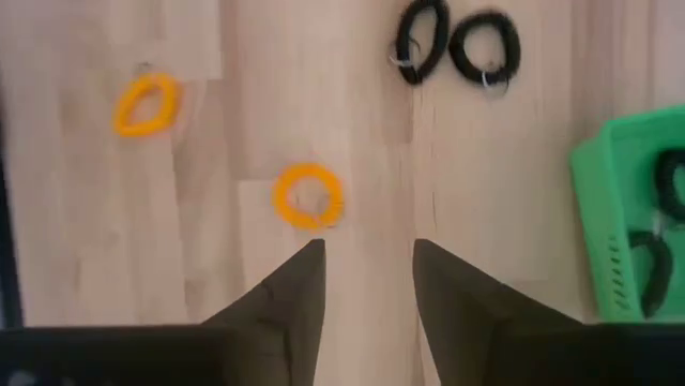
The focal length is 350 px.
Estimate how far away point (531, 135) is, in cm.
24.4
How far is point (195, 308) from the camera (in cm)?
27.8
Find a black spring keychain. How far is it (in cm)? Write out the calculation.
Position in the image: (414, 75)
Endpoints: (395, 42), (446, 42)
Apparent span = 446 - 395 = 51 px
Actual span: about 3.6 cm
Distance from the camera = focal length * actual span / apparent span = 350 * 3.6 / 51 = 24.7 cm
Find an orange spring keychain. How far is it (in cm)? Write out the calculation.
Position in the image: (303, 220)
Endpoints: (273, 196), (341, 196)
Apparent span = 341 - 273 = 68 px
Actual span: about 5.3 cm
Distance from the camera = focal length * actual span / apparent span = 350 * 5.3 / 68 = 27.3 cm
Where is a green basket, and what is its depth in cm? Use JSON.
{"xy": [612, 169], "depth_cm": 18.7}
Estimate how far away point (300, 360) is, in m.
0.07
